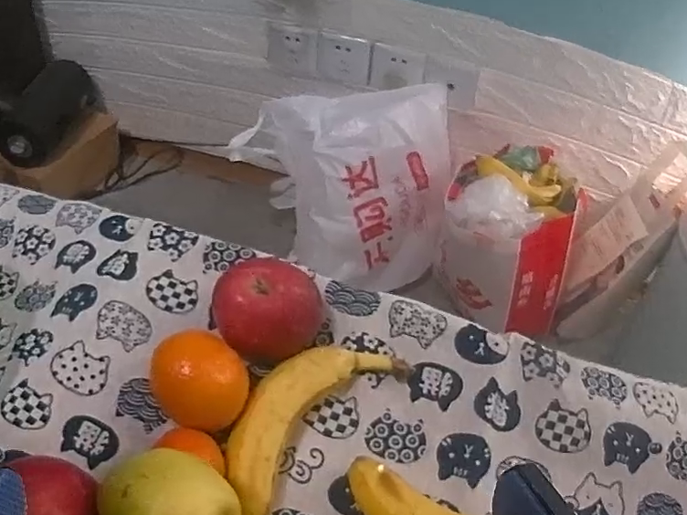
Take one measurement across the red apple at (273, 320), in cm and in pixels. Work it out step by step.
True size ≈ 7.0 cm
Edges: (243, 260), (291, 355)
Size in pixels = √((291 − 243)² + (355 − 260)²) = 106 px
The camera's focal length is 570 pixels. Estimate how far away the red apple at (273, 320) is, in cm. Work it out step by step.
Distance = focal length × true size / size in pixels = 570 × 7.0 / 106 = 37.6 cm
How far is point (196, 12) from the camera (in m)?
0.856
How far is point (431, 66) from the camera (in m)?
0.760
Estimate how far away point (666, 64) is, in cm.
57.4
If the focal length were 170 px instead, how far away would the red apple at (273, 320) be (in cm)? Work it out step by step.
Distance = focal length × true size / size in pixels = 170 × 7.0 / 106 = 11.2 cm
